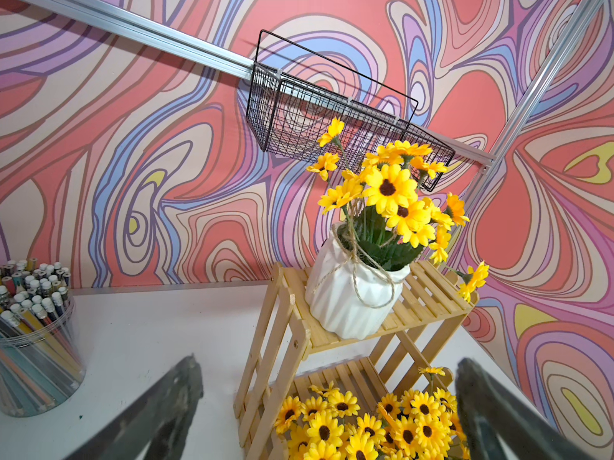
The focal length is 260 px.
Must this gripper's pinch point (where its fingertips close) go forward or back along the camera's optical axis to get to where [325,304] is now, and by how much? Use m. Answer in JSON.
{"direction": "forward", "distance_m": 0.149}

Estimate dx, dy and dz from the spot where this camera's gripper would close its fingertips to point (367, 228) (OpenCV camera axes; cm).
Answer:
(4.8, -5.1, 13.1)

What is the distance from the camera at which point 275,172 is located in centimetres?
58.4

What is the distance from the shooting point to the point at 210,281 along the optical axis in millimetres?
661

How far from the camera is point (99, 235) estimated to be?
51.2 centimetres

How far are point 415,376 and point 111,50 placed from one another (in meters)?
0.690

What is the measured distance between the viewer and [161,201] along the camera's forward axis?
1.721 feet

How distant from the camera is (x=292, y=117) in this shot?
0.534 meters

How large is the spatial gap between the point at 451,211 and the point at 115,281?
64.4 centimetres

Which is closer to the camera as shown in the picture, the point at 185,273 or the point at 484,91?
the point at 185,273

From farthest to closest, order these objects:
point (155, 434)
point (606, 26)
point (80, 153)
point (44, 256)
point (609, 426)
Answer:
1. point (606, 26)
2. point (609, 426)
3. point (44, 256)
4. point (80, 153)
5. point (155, 434)

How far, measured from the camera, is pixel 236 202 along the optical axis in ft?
1.919

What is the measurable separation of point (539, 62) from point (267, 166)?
0.807 m

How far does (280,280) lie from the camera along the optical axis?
293mm

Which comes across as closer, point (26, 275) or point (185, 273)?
point (26, 275)

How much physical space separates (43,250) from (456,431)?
0.719 m

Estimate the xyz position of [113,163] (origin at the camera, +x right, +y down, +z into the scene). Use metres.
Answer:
(-0.329, -0.108, 0.463)

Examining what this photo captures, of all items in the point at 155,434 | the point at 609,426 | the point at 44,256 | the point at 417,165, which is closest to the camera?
the point at 155,434

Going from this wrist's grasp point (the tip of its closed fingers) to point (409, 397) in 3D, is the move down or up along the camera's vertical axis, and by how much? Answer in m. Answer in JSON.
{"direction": "down", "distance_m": 0.178}

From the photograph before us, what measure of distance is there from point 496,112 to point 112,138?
36.89 inches

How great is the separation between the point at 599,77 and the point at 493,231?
1.415 feet

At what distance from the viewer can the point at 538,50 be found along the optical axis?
2.137 ft

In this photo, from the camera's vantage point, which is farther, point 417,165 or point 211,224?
point 211,224

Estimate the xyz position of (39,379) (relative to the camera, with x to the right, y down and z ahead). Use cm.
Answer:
(-33.2, 17.4, 34.7)

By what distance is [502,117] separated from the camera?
0.732 m

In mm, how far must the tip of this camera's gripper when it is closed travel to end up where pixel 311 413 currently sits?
250

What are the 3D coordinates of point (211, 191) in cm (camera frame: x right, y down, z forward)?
(-19.7, -7.6, 55.1)
